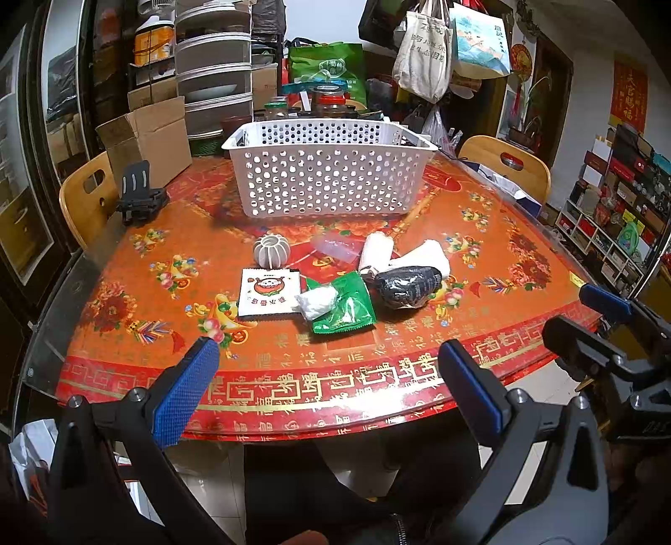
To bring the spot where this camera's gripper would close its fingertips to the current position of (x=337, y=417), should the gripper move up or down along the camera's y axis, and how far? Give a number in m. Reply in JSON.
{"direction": "down", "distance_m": 0.088}

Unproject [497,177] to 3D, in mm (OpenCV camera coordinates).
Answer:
(605, -314, 746)

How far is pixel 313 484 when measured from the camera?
11.35 inches

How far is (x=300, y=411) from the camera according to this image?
18.3cm

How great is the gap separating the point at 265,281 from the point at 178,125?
0.526 m

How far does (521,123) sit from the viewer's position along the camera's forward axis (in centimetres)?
160.8

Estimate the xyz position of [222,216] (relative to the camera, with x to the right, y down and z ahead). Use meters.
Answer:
(-0.175, -0.079, 0.394)

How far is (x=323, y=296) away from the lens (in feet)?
0.774

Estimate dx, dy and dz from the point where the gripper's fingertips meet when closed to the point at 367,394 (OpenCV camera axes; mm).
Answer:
(32, 75, 66)

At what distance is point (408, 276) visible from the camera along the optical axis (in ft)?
0.796

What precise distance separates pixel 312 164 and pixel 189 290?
0.219m

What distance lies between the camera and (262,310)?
0.810 ft

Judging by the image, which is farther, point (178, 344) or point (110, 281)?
point (110, 281)

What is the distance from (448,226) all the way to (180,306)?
411 mm

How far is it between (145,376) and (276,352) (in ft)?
0.449

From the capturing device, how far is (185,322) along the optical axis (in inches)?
9.43

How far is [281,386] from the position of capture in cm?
19.9

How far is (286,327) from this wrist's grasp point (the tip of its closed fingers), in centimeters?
12.5

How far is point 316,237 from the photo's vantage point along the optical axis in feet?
1.171

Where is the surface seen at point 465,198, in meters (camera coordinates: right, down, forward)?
(0.295, -0.144, 0.492)

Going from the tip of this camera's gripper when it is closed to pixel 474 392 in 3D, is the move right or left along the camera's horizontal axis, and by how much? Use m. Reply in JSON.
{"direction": "right", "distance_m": 0.051}

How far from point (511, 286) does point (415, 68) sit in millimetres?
961

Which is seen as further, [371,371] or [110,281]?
[110,281]

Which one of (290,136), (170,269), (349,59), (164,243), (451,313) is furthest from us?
(349,59)

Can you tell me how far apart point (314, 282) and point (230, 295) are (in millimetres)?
97

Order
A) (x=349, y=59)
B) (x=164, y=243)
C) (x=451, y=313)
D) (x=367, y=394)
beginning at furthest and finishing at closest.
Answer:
(x=349, y=59)
(x=164, y=243)
(x=451, y=313)
(x=367, y=394)

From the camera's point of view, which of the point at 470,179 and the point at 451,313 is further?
the point at 470,179
